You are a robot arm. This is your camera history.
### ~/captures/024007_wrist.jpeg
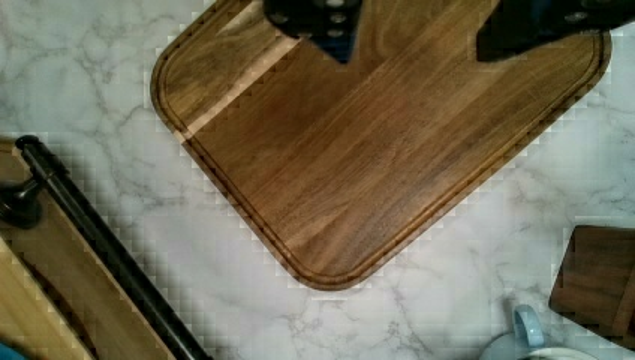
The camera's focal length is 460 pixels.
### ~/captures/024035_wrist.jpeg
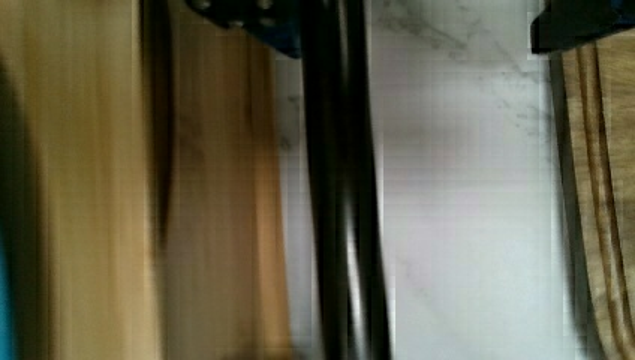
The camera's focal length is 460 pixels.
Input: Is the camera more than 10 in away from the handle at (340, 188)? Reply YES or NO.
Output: NO
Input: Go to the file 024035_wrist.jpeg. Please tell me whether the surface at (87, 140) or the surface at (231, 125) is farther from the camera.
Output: the surface at (231, 125)
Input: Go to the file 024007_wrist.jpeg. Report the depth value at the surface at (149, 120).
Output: 19.1 in
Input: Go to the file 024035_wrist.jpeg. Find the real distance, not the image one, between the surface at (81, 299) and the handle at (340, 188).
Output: 2.8 in
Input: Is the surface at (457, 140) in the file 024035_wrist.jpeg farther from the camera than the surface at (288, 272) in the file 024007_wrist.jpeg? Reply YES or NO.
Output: NO
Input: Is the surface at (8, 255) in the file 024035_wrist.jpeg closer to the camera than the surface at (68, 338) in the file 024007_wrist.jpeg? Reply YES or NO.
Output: YES
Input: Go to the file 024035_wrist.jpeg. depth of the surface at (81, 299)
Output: 4.1 in
